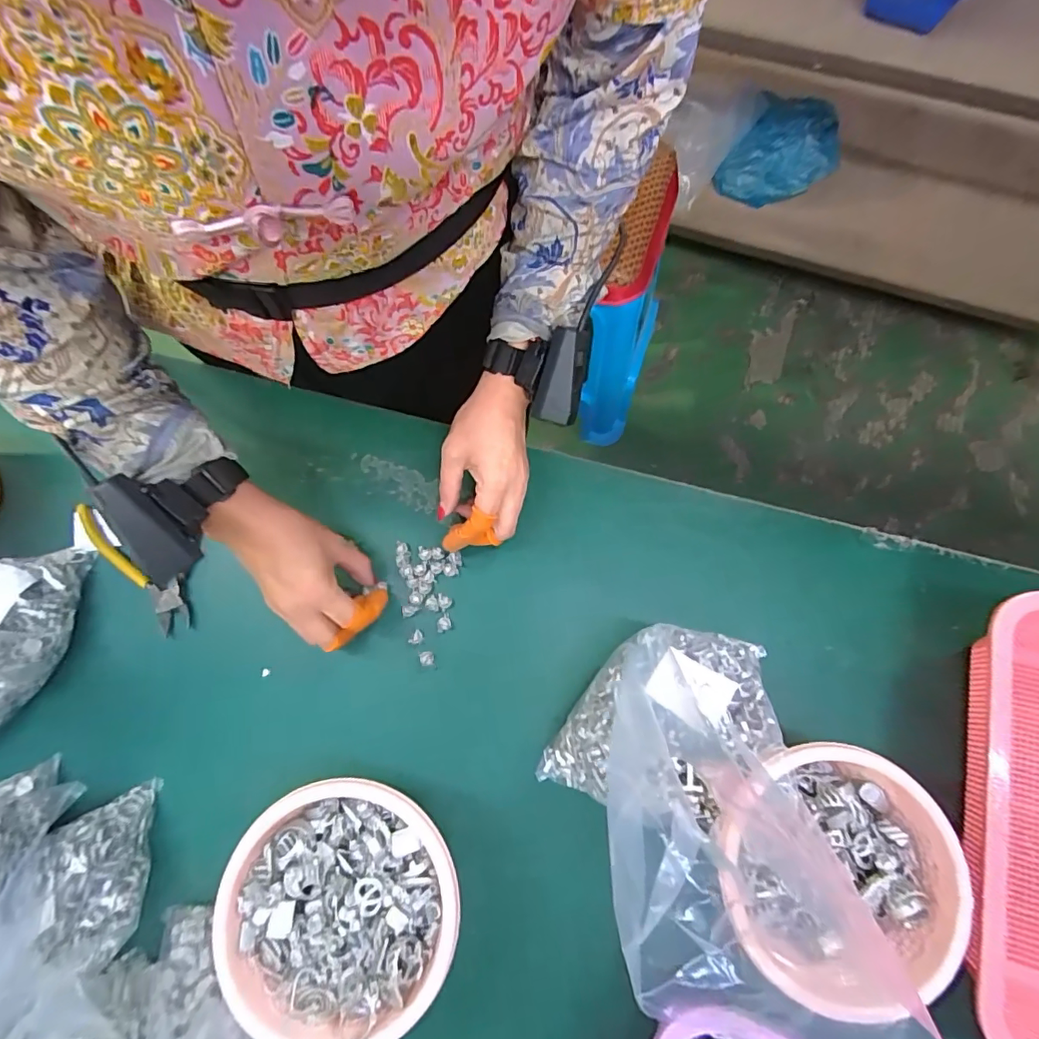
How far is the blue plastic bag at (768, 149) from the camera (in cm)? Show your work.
Edges: (717, 166), (838, 165)
Physical size ≈ 26.7 cm
Apparent size = √((838 - 717)² + (166 - 165)²) = 121 px
Focal length ≈ 500 px
Depth = focal length × physical size / apparent size = 500 × 26.7 / 121 = 110.3 cm
